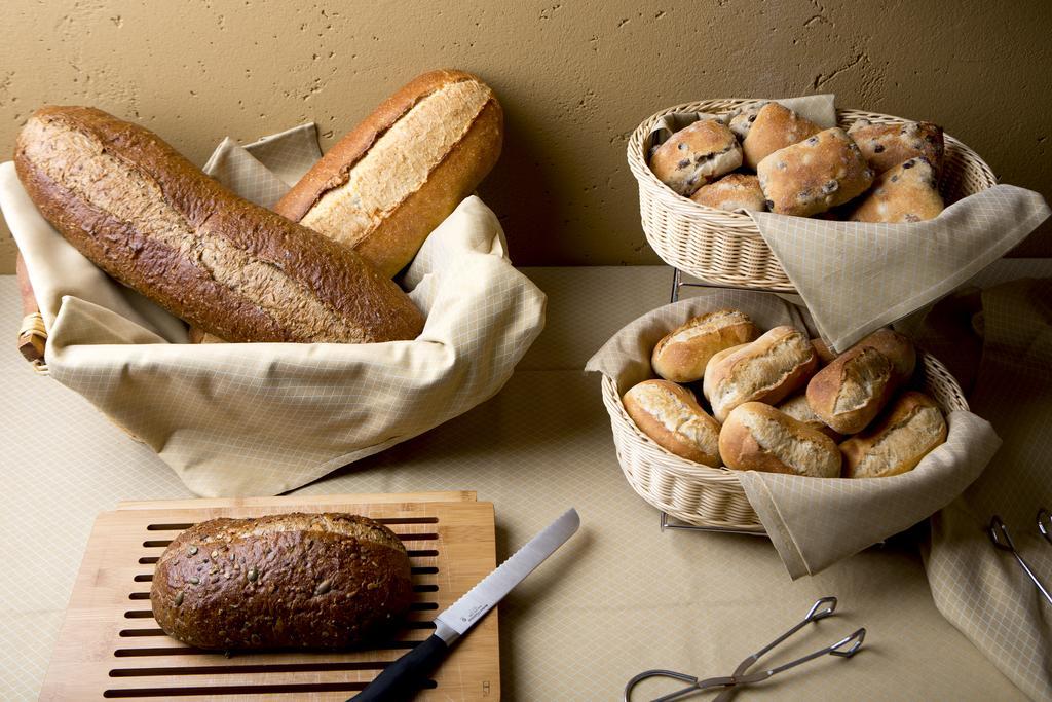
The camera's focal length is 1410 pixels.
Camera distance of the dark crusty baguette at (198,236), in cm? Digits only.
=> 151.9
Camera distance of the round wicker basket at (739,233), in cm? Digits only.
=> 136.7
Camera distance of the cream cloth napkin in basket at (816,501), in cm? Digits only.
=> 127.7
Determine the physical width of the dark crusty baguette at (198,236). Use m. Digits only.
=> 0.141
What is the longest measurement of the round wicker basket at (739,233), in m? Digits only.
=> 0.352
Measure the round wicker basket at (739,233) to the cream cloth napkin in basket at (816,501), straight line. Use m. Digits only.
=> 0.270
